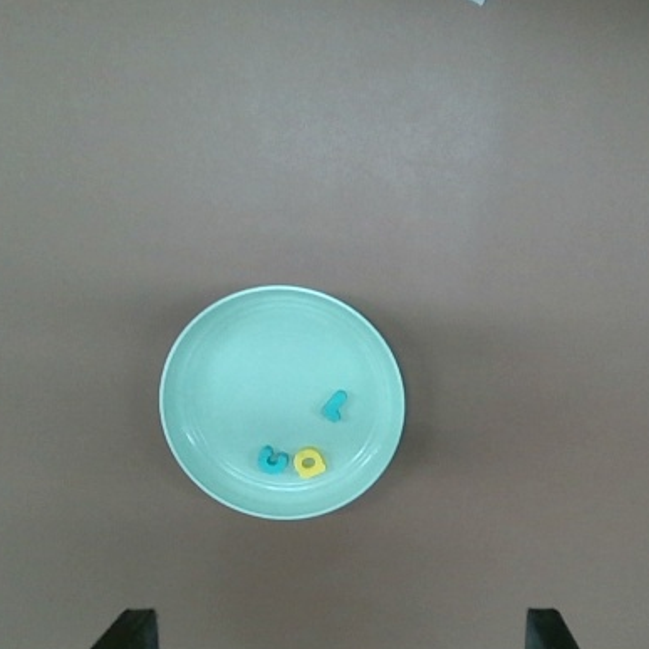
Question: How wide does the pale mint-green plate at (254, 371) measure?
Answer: 19.7 cm.

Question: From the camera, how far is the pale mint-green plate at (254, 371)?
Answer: 54.1 cm.

